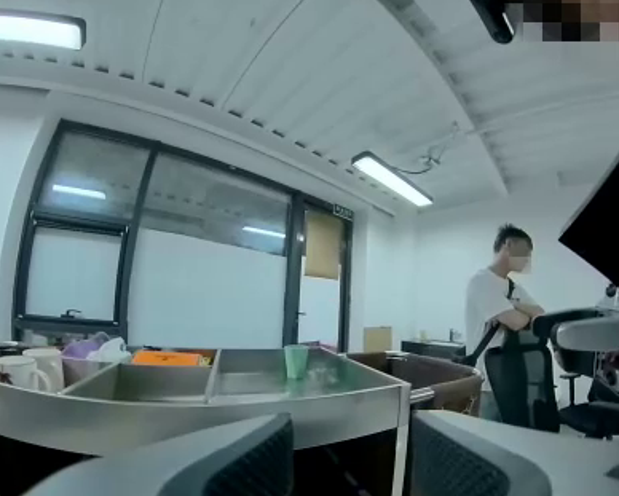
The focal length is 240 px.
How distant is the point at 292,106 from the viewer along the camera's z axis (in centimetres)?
213.1

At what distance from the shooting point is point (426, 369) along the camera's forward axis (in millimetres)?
679

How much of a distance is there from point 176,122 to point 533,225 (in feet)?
13.046

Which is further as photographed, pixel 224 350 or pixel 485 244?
pixel 485 244

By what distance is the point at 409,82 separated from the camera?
167.6cm

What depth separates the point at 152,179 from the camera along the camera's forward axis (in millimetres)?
2195

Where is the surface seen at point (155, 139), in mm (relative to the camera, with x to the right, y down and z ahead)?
(-1500, -1093, 2170)

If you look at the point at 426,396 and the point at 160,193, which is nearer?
the point at 426,396

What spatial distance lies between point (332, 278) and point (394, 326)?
1.222m

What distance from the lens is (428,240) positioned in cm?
339.8

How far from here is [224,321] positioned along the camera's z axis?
237.0 centimetres

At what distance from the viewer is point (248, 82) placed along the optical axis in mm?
1881

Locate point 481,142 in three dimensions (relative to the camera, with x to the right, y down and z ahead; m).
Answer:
(1.506, -1.032, 1.840)

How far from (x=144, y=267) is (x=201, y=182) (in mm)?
1019

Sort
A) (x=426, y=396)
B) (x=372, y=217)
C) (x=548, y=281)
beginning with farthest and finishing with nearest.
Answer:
1. (x=372, y=217)
2. (x=548, y=281)
3. (x=426, y=396)

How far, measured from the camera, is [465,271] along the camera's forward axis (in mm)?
2842

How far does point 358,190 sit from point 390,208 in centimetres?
72.7

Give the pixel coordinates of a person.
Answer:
[511,321]
